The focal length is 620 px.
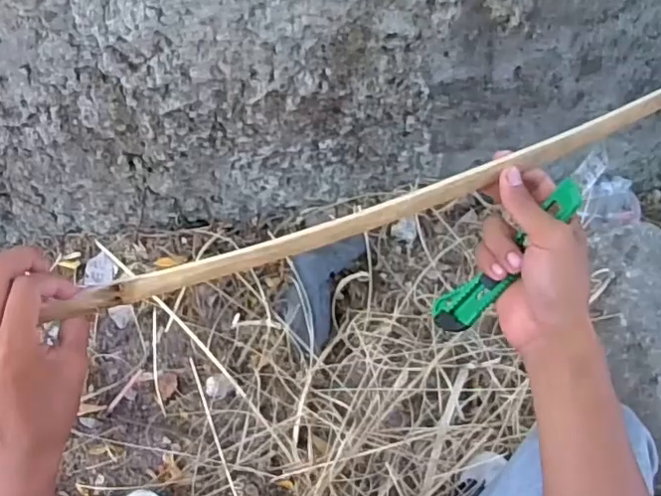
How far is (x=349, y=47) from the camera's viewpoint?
2.549ft

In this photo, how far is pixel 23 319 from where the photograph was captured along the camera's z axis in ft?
1.042

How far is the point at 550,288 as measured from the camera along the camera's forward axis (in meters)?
0.377

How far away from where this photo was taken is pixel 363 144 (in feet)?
3.054

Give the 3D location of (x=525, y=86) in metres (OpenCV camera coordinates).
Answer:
(0.315, -0.243, 0.920)

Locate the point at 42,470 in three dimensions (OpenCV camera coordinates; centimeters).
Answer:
(-17.2, 14.6, 33.7)

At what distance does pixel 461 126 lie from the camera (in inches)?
37.85

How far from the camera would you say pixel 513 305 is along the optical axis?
1.368 feet

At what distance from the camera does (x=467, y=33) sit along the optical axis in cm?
80.6

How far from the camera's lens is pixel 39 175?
2.745 feet

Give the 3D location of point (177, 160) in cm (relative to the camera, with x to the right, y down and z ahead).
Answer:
(-22.0, -12.6, 86.3)

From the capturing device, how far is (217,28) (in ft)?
2.301
